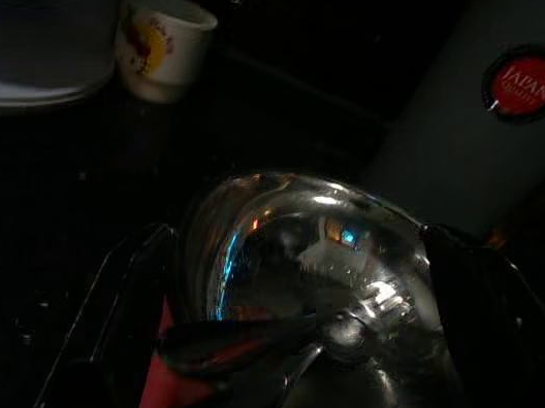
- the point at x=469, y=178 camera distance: 30.2 cm
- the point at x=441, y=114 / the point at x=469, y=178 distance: 5.1 cm
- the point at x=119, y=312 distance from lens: 7.2 cm
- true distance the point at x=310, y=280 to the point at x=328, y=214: 3.9 cm
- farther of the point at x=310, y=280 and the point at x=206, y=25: The point at x=206, y=25
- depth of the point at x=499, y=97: 27.3 cm
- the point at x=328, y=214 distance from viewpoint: 20.7 cm
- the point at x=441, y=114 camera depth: 31.0 cm
